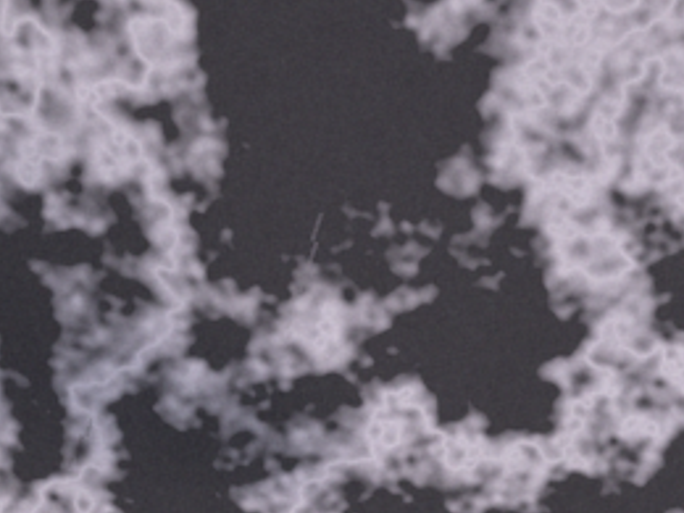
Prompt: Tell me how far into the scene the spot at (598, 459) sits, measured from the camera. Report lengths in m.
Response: 0.154

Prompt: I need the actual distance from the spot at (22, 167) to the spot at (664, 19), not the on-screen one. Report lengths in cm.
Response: 7.2

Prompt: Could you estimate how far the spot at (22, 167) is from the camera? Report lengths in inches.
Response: 5.7

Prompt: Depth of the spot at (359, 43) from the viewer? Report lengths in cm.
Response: 13.6

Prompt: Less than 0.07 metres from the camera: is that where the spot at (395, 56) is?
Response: No.

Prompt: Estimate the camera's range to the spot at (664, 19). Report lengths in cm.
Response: 13.2

